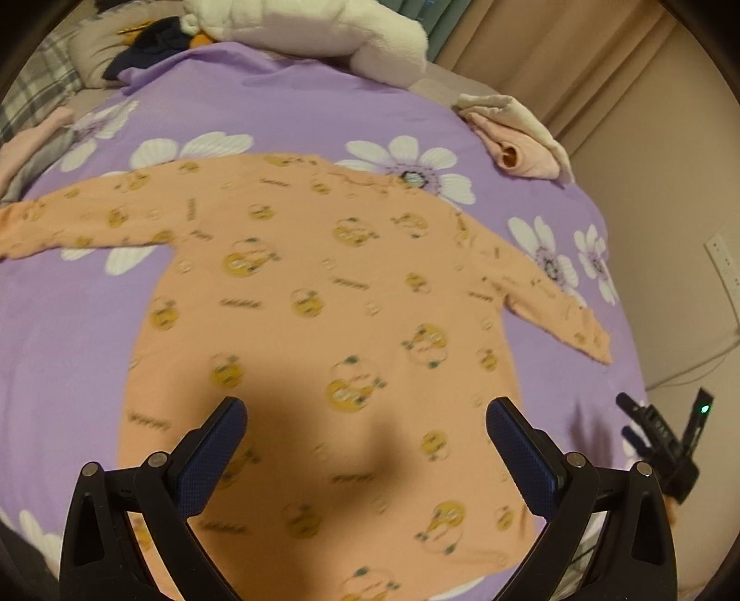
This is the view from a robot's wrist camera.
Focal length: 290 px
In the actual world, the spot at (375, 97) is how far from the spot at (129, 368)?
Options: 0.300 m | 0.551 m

0.551 m

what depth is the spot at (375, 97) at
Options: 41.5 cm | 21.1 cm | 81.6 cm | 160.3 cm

41.5 cm

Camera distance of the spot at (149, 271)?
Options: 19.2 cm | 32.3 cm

19.2 cm

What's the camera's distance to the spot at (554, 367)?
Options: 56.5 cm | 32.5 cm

32.5 cm

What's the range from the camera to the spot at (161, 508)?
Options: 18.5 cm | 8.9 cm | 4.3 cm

4.3 cm

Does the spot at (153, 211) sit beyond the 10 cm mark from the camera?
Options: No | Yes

Yes

